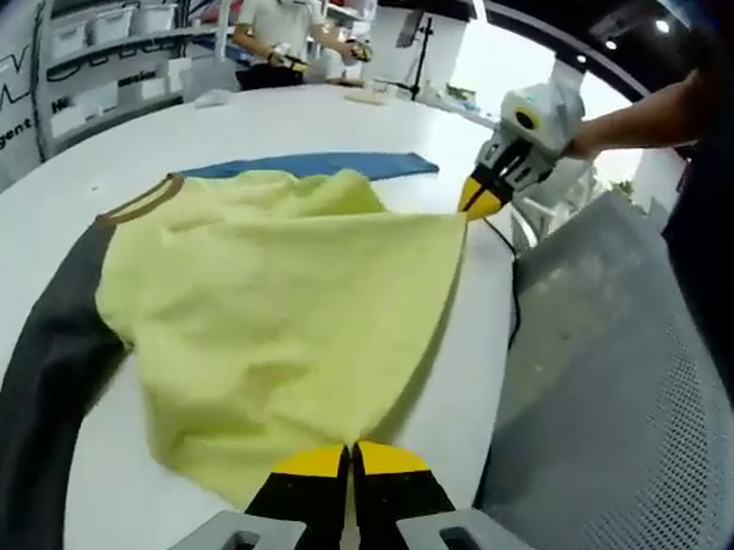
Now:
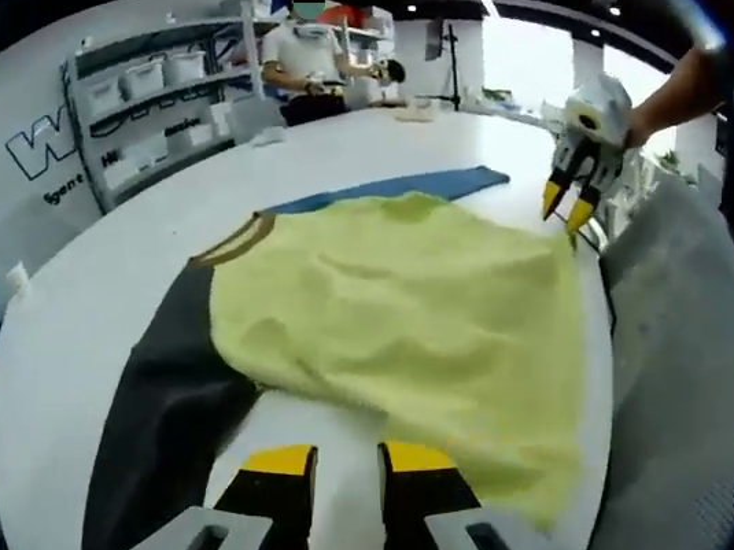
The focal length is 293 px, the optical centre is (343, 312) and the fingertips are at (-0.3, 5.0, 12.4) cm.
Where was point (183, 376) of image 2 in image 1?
[68, 334]
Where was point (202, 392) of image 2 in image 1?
[81, 351]
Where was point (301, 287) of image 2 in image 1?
[190, 253]
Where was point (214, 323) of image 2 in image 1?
[103, 281]
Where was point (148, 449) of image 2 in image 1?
[32, 406]
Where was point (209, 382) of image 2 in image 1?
[89, 341]
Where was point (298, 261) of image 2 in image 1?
[193, 226]
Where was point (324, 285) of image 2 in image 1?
[212, 253]
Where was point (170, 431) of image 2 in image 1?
[51, 387]
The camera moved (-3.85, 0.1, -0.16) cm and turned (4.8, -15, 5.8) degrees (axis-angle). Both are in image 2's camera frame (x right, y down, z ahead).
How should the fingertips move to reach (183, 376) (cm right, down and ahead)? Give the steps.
In image 1: (68, 334)
Lens distortion: too large to triangulate
Depth ≈ 19.4 cm
Right of the camera ≈ -12.1 cm
Down from the camera ≈ 4.8 cm
Offset = (right, down, depth) − fingertips = (-12.1, 4.8, 19.4) − (-0.3, 5.0, 12.4) = (-11.8, -0.2, 7.0) cm
If I closed now, would that point be between the fingertips? no
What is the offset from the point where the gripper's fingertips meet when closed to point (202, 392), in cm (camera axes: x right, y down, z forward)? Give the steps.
In image 1: (81, 351)
Lens distortion: too large to triangulate
Depth ≈ 17.8 cm
Right of the camera ≈ -9.6 cm
Down from the camera ≈ 5.5 cm
Offset = (right, down, depth) − fingertips = (-9.6, 5.5, 17.8) − (-0.3, 5.0, 12.4) = (-9.3, 0.5, 5.4) cm
If I closed now, would that point be between the fingertips? no
